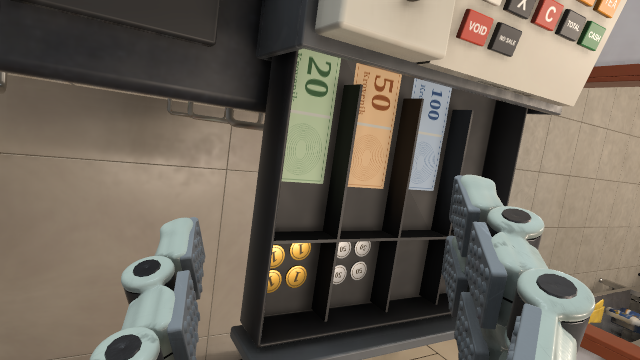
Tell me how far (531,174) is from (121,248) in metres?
2.068

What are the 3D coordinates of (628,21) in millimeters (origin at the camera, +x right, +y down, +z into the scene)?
(1208, -621, 1504)

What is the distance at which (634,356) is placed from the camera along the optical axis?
4.645ft

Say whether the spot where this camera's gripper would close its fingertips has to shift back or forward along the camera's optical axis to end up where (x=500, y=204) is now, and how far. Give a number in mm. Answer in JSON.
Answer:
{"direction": "back", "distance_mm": 24}

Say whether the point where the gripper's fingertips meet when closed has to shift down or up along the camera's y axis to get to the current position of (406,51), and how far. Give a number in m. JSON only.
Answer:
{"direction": "up", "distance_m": 0.122}

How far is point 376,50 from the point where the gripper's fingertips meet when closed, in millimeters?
214

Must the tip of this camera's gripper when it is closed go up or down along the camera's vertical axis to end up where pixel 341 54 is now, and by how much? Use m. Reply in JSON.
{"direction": "up", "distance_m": 0.121}

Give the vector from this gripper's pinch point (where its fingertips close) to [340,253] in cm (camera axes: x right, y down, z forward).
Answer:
(2.1, 6.2, 29.5)

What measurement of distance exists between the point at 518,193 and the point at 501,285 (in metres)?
2.304

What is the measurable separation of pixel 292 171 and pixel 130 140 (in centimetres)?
91.5

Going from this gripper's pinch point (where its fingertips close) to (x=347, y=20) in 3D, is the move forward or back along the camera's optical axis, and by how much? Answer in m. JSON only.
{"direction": "forward", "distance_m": 0.114}

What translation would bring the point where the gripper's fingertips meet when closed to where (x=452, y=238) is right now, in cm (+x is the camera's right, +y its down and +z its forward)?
(4.9, 0.1, 0.4)

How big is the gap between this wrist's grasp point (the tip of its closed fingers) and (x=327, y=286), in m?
0.280

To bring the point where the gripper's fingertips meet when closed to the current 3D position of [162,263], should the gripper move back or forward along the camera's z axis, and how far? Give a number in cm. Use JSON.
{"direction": "back", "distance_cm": 2.7}

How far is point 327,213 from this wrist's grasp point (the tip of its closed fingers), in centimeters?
27.3

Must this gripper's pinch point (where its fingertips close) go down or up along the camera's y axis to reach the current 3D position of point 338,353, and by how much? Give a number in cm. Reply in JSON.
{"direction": "down", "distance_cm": 14.7}

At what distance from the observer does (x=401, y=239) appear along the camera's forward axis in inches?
17.48

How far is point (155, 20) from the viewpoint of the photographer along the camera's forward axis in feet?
1.020

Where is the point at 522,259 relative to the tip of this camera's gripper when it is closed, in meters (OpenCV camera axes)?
(0.048, -0.002, -0.049)

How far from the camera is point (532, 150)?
2.129 m
